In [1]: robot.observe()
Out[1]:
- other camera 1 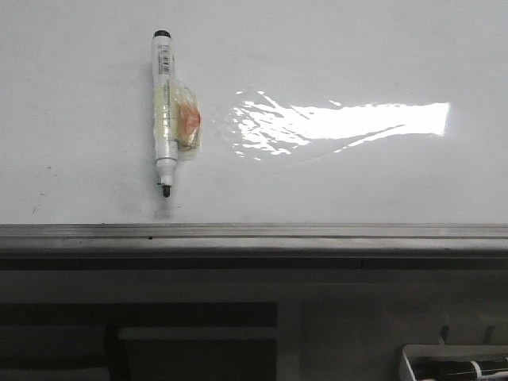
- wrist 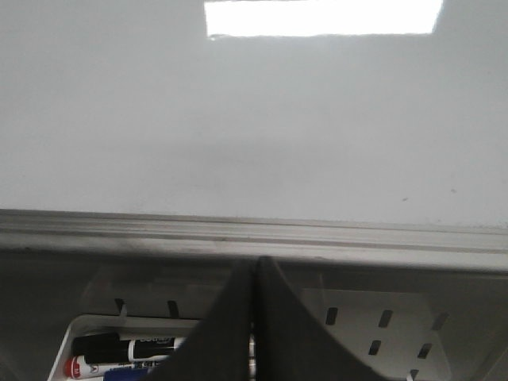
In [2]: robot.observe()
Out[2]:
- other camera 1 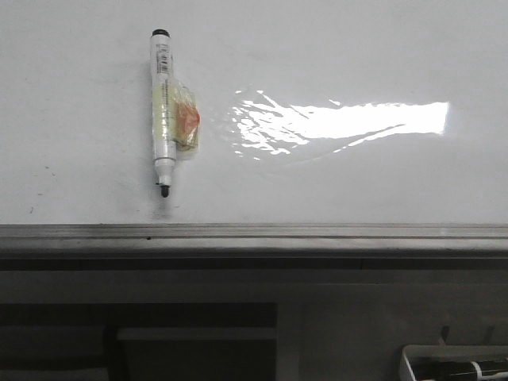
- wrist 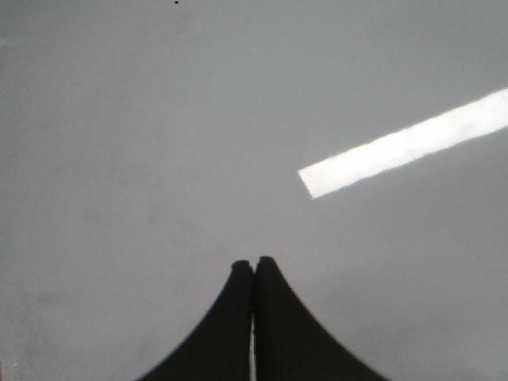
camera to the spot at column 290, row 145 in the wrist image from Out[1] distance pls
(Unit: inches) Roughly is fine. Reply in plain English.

I'd say 8 inches.

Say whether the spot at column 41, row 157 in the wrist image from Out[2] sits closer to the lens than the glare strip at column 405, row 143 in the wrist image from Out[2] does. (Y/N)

N.

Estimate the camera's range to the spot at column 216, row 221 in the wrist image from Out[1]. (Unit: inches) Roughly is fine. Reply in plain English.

The spot at column 216, row 221 in the wrist image from Out[1] sits about 8 inches away.

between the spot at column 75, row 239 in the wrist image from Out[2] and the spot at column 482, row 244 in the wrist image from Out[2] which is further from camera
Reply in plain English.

The spot at column 75, row 239 in the wrist image from Out[2] is further away.

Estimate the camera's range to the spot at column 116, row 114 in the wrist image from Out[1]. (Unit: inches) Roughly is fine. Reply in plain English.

It's about 8 inches away.

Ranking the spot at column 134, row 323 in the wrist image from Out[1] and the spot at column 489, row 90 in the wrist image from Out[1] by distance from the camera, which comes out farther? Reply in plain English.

The spot at column 134, row 323 in the wrist image from Out[1], by depth.

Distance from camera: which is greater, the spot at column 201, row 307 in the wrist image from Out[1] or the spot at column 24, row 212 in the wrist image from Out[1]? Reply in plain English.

The spot at column 201, row 307 in the wrist image from Out[1], by depth.

